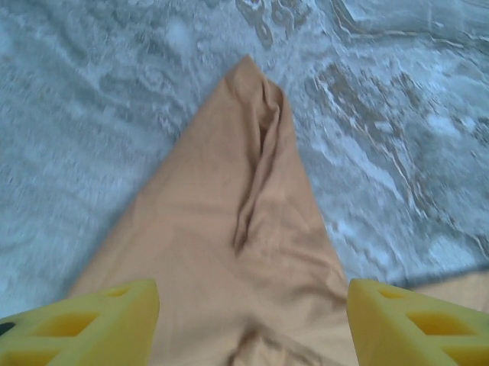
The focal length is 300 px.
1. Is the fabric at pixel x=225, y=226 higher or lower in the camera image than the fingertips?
Higher.
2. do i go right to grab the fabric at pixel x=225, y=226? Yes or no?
no
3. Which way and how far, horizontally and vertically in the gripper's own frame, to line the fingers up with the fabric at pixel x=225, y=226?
Left 16 mm, then down 30 mm.
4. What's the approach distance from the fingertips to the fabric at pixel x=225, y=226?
Approximately 82 mm.
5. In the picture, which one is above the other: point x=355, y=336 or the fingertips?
The fingertips.
